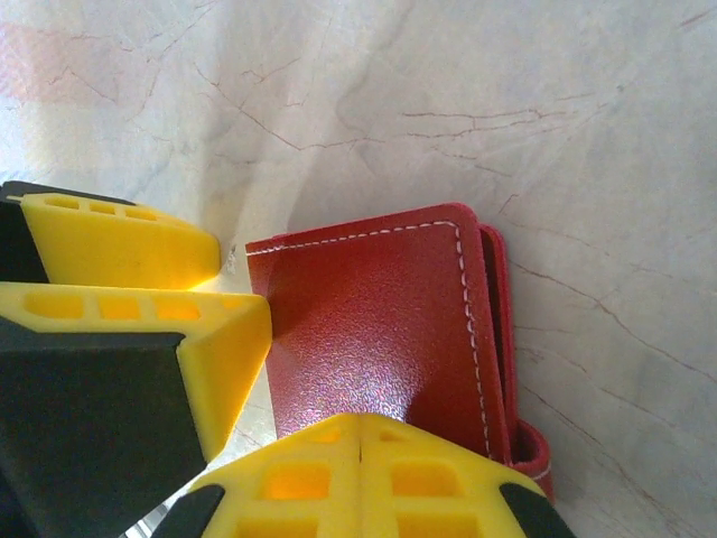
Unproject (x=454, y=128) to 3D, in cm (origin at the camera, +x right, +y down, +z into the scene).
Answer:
(2.1, -3.0, 9.3)

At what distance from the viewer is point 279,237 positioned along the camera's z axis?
0.378ft

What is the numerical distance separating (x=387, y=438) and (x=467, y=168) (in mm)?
56

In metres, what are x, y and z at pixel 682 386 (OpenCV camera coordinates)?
(0.056, 0.020, 0.074)

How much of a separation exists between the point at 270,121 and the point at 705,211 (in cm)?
10.8

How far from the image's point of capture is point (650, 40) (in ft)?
0.225

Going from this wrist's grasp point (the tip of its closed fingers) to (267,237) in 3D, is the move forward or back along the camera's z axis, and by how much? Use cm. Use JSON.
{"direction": "forward", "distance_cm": 5.0}

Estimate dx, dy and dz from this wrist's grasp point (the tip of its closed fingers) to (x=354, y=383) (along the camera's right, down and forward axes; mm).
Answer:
(-1, -8, 11)

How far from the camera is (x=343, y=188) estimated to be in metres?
0.117

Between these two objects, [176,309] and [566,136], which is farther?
[176,309]

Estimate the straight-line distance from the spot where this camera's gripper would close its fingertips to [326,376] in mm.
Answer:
21

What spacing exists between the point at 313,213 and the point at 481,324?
0.064 metres

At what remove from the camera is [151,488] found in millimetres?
96

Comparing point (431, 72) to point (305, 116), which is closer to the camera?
point (431, 72)

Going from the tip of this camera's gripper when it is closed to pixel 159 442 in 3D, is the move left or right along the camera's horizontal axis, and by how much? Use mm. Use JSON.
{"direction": "left", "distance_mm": 43}

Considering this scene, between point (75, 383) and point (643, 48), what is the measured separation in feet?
0.365

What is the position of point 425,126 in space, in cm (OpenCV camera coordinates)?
(1.6, -3.2, 9.7)

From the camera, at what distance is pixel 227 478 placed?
65 mm

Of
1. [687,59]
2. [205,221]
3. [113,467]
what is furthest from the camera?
[205,221]

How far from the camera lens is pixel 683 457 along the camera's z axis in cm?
7.6

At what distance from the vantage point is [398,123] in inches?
4.01

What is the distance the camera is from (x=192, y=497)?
6.1cm

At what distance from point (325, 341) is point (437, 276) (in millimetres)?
37

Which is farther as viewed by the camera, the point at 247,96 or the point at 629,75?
the point at 247,96

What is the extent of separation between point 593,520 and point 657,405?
0.098ft

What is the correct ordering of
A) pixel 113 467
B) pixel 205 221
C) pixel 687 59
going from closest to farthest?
pixel 687 59
pixel 113 467
pixel 205 221

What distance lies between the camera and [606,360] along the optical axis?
8.1 centimetres
